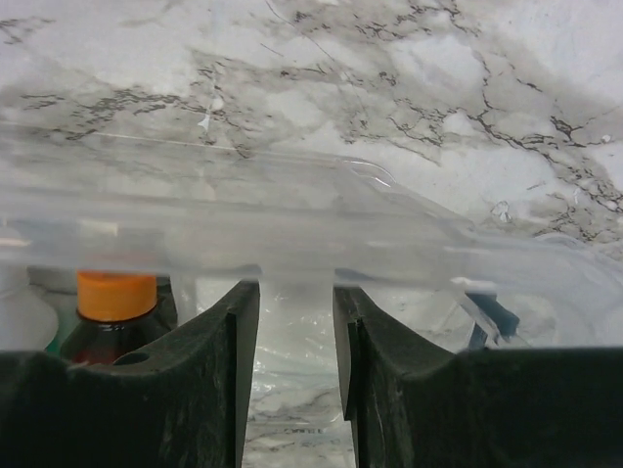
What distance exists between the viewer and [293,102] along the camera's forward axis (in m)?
0.163

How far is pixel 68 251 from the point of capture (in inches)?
6.44

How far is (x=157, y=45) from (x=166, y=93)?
0.018 metres

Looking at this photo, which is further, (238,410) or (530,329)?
(530,329)

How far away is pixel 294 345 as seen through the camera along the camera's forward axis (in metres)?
0.201

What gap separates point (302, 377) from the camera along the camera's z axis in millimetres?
208

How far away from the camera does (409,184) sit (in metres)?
0.180

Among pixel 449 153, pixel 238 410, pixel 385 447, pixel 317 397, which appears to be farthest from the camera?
pixel 317 397

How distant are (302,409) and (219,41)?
189mm

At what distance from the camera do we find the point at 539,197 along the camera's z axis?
0.190 metres

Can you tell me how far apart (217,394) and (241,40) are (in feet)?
0.439

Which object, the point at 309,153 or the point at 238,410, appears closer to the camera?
the point at 238,410

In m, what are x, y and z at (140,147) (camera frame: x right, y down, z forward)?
(-0.072, -0.036, 0.162)

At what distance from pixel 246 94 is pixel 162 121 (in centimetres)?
3.7

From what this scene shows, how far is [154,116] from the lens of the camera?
0.159m

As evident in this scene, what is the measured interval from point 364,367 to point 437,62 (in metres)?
0.144

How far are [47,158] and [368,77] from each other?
138mm

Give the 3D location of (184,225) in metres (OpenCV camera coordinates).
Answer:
(-0.056, -0.004, 0.171)

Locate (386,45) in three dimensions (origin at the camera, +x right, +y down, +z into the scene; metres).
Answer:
(0.031, -0.078, 0.160)

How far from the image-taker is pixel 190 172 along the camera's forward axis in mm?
167

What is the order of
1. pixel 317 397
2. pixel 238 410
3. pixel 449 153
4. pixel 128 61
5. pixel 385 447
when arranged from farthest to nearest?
pixel 317 397
pixel 449 153
pixel 128 61
pixel 238 410
pixel 385 447

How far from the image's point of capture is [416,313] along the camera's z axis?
20.3 centimetres

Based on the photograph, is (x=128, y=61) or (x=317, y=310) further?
(x=317, y=310)
